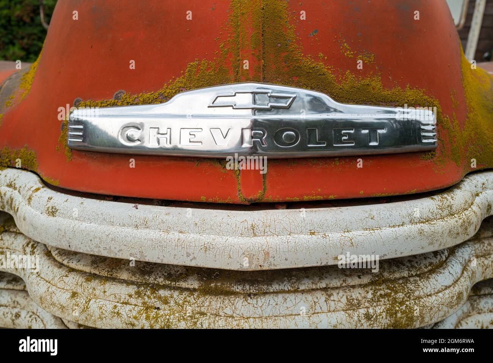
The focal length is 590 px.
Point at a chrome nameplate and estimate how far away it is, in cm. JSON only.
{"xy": [253, 124], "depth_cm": 75.0}
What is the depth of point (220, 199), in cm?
78.4
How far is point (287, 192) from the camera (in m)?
0.785
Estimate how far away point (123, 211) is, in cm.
79.0
